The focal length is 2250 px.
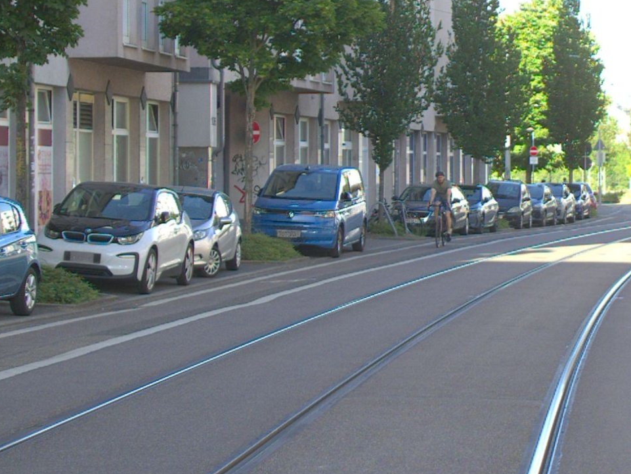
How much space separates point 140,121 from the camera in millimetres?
48236

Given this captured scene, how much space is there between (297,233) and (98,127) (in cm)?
448

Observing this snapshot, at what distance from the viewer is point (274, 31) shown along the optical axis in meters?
44.8

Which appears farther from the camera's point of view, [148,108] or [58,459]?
[148,108]

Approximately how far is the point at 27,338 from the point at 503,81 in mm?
50677

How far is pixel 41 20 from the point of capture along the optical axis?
3040cm

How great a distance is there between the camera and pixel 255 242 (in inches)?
1589

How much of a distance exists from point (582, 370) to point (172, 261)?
52.4 ft

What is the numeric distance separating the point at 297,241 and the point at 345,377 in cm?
2751

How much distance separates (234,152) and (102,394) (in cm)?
3710

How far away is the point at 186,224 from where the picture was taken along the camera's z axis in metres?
34.1

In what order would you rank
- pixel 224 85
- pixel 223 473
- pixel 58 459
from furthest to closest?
pixel 224 85
pixel 58 459
pixel 223 473

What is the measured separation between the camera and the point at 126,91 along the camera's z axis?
45703 millimetres

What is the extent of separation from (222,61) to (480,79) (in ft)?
68.7

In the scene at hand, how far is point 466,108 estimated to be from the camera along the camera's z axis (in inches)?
2866

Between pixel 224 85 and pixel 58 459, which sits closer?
pixel 58 459

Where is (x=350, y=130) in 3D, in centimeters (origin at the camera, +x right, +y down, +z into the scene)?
(103, -312, 6636)

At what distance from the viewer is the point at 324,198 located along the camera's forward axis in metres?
47.0

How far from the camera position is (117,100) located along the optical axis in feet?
150

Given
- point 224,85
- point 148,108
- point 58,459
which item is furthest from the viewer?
point 224,85

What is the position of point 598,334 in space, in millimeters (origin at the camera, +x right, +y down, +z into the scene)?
(2747, 941, 21787)

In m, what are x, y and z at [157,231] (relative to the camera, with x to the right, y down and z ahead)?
(-2.31, -0.08, 33.10)
